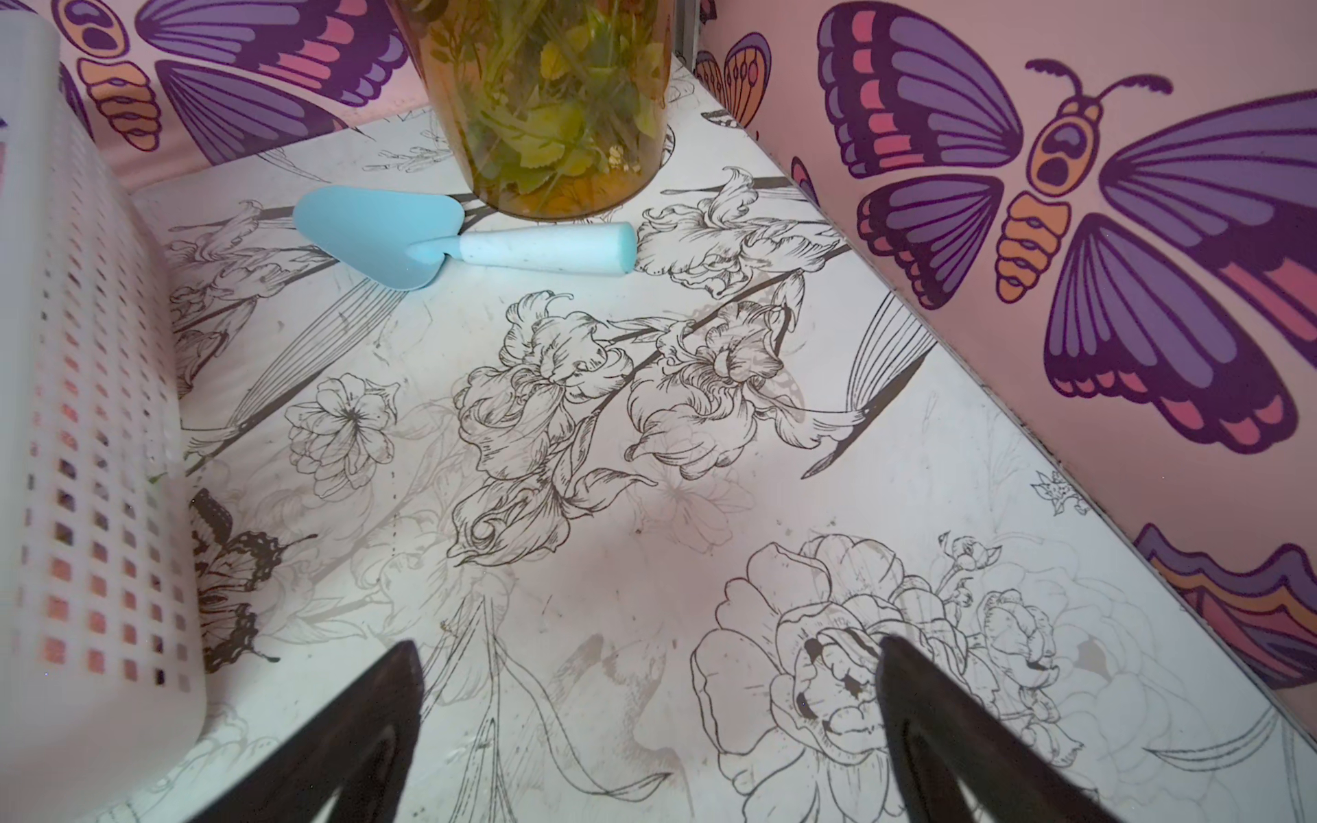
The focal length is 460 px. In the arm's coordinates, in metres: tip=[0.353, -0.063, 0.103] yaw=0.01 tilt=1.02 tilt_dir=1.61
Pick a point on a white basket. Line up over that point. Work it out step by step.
White basket: pixel (103, 678)
Spot straight below the gripper: (660, 689)
Error right in the picture ~ -0.151 m
Error up in the picture ~ -0.001 m
Picture right, in the arm's axes = (cos(yaw), sin(yaw)) = (cos(0.01), sin(0.01)) = (1.000, 0.010)
Picture up, in the arm's axes = (-sin(yaw), cos(yaw)) = (-0.010, 1.000)
Move = error right * picture right + error up * picture up = -0.151 * (1.000, 0.010) + (-0.001) * (-0.010, 1.000) = (-0.151, -0.003) m
Target = tip + move = (0.353, -0.063) + (-0.151, -0.003) = (0.202, -0.066) m
Length of the move = sqrt((-0.151)**2 + (-0.003)**2) = 0.151 m
Lined up before the move (within 0.02 m)? 0.151 >= 0.02, so no
